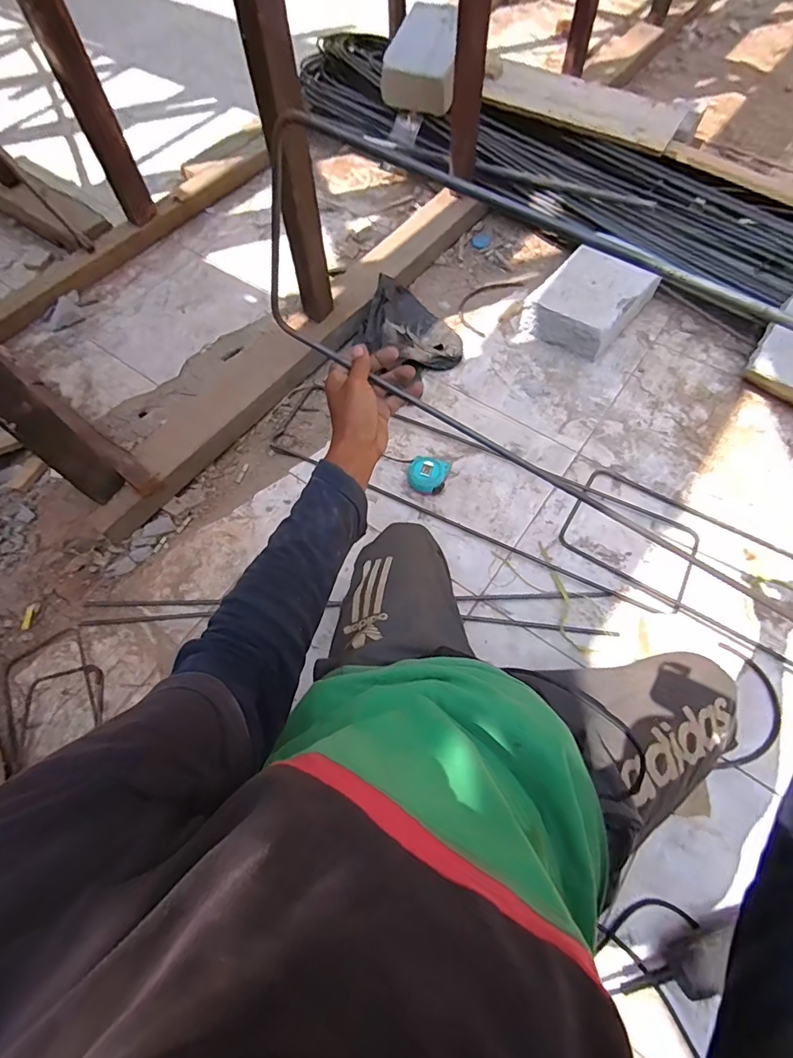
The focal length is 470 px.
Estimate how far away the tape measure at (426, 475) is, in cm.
99.4
